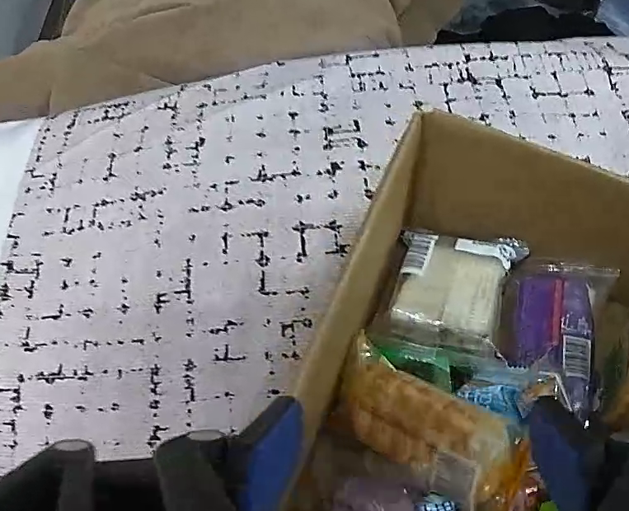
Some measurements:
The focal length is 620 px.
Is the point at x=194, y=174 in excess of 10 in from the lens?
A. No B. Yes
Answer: B
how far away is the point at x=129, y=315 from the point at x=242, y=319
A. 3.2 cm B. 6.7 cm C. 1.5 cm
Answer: B
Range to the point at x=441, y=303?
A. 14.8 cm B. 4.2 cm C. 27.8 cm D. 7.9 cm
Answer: C
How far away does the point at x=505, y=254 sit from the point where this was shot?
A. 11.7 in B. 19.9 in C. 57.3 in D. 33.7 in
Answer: A
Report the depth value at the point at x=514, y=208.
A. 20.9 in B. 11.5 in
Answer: B
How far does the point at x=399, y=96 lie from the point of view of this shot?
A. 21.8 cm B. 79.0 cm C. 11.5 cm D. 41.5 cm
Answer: D
